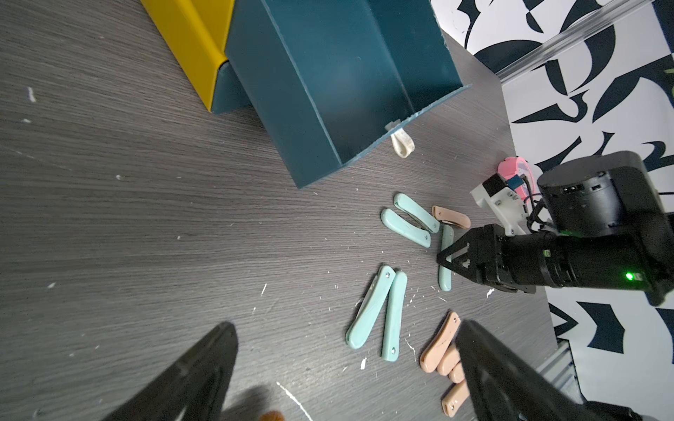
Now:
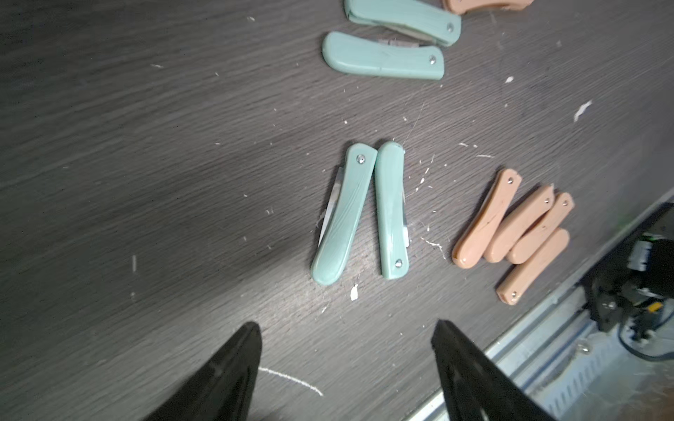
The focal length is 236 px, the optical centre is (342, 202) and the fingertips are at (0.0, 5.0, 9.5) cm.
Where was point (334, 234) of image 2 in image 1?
[366, 313]
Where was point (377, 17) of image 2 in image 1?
[406, 209]
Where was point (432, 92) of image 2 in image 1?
[422, 252]
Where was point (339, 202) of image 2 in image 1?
[372, 295]
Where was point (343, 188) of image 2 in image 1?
[375, 288]
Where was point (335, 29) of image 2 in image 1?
[388, 207]
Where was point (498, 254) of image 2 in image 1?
[445, 370]
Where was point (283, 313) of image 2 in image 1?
[322, 361]
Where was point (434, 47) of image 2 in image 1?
[427, 231]
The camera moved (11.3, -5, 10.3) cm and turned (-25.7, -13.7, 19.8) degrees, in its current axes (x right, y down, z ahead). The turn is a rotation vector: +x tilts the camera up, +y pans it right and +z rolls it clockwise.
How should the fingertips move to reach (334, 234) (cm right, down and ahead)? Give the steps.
Same point in image 1: (366, 313)
Lens distortion: small
Corrected for the turn = (366, 313) rotated by (25.7, 13.7, -19.8) degrees = (439, 181)
Disparity in x = 439 - 334 = 105 px
Pixels from centre = 439 - 342 = 97 px
Depth = (focal length · move right - pixels from centre · move ahead) / disparity = (236 · 11.3 - 97 · 10.3) / 105 = (2666.8 - 999.1) / 105 = 1667.7 / 105 = 15.9 cm
Right of the camera ≈ -0.6 cm
Down from the camera ≈ 2.0 cm
Offset = (right, down, depth) - fingertips = (-0.6, 2.0, 15.9) - (0.0, 5.0, 9.5) = (-0.6, -3.0, 6.4) cm
Between the fingers? no
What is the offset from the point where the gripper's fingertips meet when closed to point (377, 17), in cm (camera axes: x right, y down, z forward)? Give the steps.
Same point in image 1: (406, 209)
Lens distortion: small
Corrected for the turn = (406, 209) rotated by (25.7, 13.7, -19.8) degrees = (462, 53)
Disparity in x = 462 - 377 = 85 px
Pixels from centre = 462 - 342 = 120 px
Depth = (focal length · move right - pixels from centre · move ahead) / disparity = (236 · 11.3 - 120 · 10.3) / 85 = (2666.8 - 1236) / 85 = 1430.8 / 85 = 16.8 cm
Right of the camera ≈ 2.4 cm
Down from the camera ≈ -12.4 cm
Offset = (right, down, depth) - fingertips = (2.4, -12.4, 16.8) - (0.0, 5.0, 9.5) = (2.4, -17.4, 7.3) cm
Between the fingers? no
